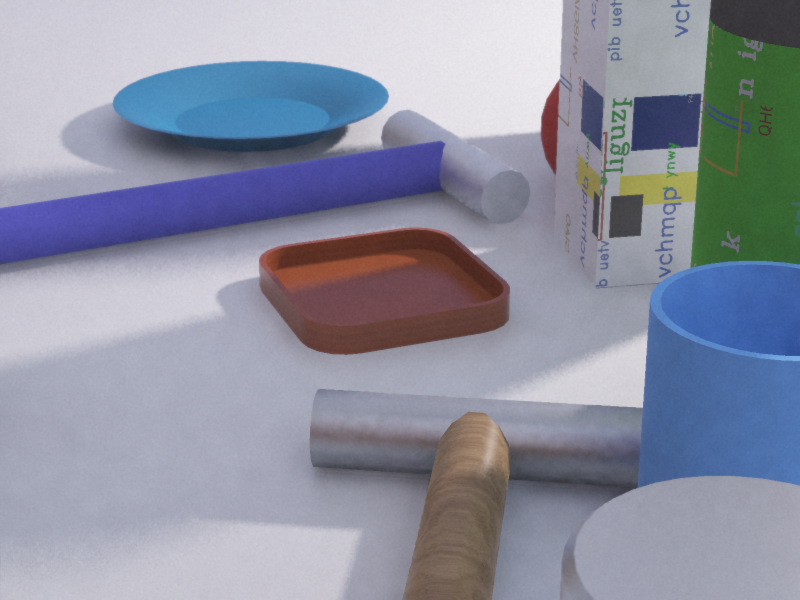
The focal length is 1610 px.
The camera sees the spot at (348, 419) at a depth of 53.6 centimeters.
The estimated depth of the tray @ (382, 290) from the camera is 68.6 centimeters.
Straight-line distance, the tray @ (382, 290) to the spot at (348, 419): 15.6 centimeters.
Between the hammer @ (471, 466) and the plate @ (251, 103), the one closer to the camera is the hammer.
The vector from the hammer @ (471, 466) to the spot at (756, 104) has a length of 14.2 centimeters.
